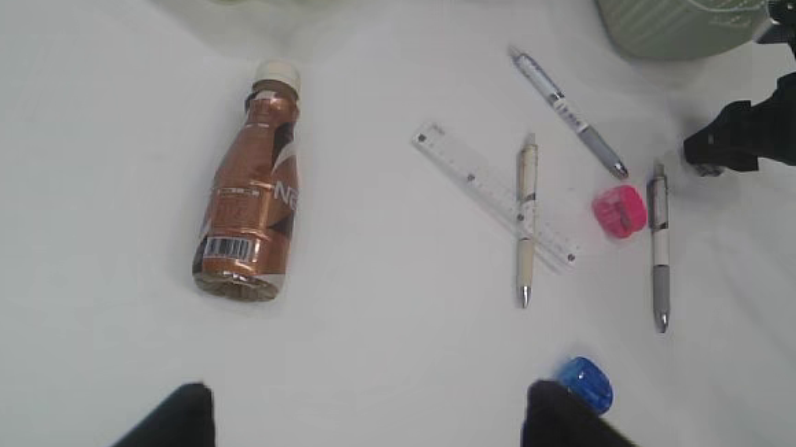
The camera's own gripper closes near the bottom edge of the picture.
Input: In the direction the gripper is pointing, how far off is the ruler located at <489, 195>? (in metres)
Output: Looks like 0.410 metres.
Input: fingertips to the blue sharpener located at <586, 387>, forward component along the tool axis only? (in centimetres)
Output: Roughly 32.4 centimetres.
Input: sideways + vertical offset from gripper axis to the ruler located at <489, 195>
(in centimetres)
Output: The in-plane displacement from the gripper axis to the ruler located at <489, 195> amounts to 9.8 centimetres right and 7.5 centimetres down.
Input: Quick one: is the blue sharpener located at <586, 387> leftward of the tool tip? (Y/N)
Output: N
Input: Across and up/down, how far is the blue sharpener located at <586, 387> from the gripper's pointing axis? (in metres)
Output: To line the gripper up with the blue sharpener located at <586, 387> in its own frame, it should move 0.161 metres right and 0.194 metres down.
